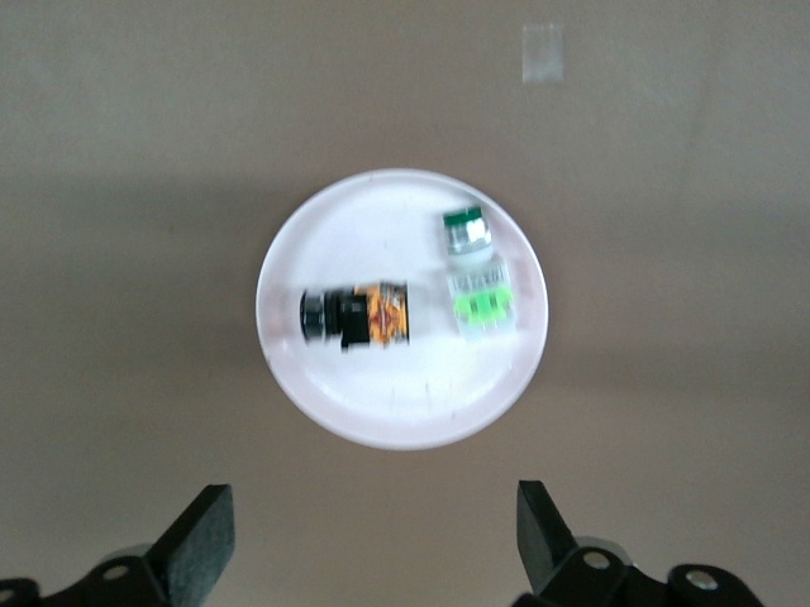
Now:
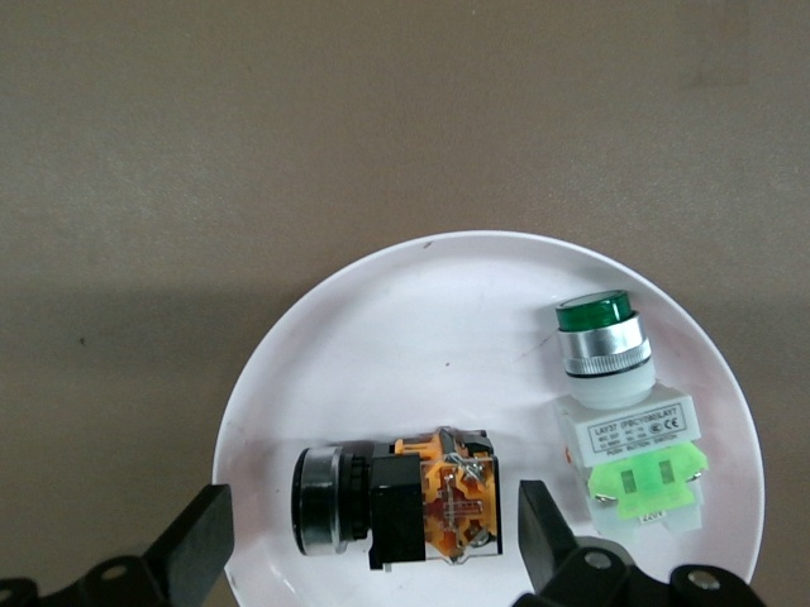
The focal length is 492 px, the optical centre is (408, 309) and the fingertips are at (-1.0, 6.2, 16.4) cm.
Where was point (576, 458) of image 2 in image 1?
[449, 296]
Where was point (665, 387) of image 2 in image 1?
[498, 258]
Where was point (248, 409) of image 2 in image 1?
[273, 269]
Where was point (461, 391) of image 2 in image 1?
[393, 259]
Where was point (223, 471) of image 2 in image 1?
[261, 303]
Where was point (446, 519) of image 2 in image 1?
[380, 326]
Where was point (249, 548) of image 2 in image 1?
[277, 342]
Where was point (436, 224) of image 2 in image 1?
[379, 162]
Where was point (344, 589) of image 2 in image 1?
[326, 363]
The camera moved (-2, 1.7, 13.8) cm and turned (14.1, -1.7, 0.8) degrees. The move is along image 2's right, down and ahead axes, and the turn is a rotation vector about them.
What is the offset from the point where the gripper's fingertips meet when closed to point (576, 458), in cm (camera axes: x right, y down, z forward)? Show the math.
Same point in image 1: (449, 296)
Lens distortion: small
With the camera's turn undone = (449, 296) rotated by (-14.1, 1.7, -0.8) degrees = (466, 418)
Parallax in x = 466 - 576 = -110 px
Pixels from centre = 466 - 408 = 58 px
Depth = (focal length × move right - pixels from centre × move ahead) / parallax = (492 × (-2) - 58 × 13.8) / (-110) = (-984 - 800.4) / (-110) = -1784.4 / (-110) = 16.2 cm
Right of the camera = (x - centre x) × depth / focal length = (576 - 408) × 16.2 / 492 = 5.5 cm
Down from the camera = (y - centre y) × depth / focal length = (458 - 309) × 16.2 / 492 = 4.9 cm
From the fingertips = (right, down, depth) - fingertips = (5.5, 4.9, 16.2) - (-1.0, 6.2, 16.4) = (6.5, -1.3, -0.2) cm
Between the fingers? no
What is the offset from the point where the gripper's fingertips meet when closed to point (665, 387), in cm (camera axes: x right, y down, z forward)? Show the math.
Same point in image 1: (498, 258)
Lens distortion: small
With the camera's turn undone = (498, 258) rotated by (-14.1, 1.7, -0.8) degrees = (514, 378)
Parallax in x = 514 - 665 = -151 px
Pixels from centre = 514 - 408 = 106 px
Depth = (focal length × move right - pixels from centre × move ahead) / parallax = (492 × (-2) - 106 × 13.8) / (-151) = (-984 - 1462.8) / (-151) = -2446.8 / (-151) = 16.2 cm
Right of the camera = (x - centre x) × depth / focal length = (665 - 408) × 16.2 / 492 = 8.5 cm
Down from the camera = (y - centre y) × depth / focal length = (387 - 309) × 16.2 / 492 = 2.6 cm
From the fingertips = (right, down, depth) - fingertips = (8.5, 2.6, 16.2) - (-1.0, 6.2, 16.4) = (9.5, -3.6, -0.2) cm
Between the fingers? no
